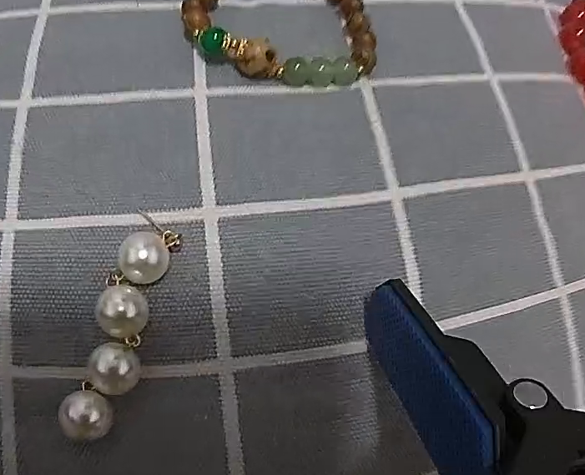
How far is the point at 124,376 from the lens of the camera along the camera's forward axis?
0.339 ft

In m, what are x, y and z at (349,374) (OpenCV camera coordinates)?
(0.015, 0.033, 0.120)

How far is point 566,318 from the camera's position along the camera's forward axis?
0.139 metres

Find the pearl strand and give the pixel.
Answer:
[118, 341]

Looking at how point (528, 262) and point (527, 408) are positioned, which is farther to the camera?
point (528, 262)

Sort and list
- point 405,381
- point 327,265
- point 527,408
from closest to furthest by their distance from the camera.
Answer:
point 527,408 < point 405,381 < point 327,265

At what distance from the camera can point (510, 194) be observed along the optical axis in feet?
0.486

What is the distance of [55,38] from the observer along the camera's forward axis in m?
0.134

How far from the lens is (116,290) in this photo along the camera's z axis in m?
0.107

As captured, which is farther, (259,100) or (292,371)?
(259,100)

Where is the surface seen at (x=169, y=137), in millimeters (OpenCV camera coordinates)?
(-32, -26, 130)

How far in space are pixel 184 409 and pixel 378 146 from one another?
0.282ft

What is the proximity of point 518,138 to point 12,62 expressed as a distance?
16.2cm

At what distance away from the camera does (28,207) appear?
115mm

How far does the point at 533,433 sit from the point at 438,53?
129mm

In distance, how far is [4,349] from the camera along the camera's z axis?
10.3cm

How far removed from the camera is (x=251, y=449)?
0.360ft

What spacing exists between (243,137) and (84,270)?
5.4 centimetres
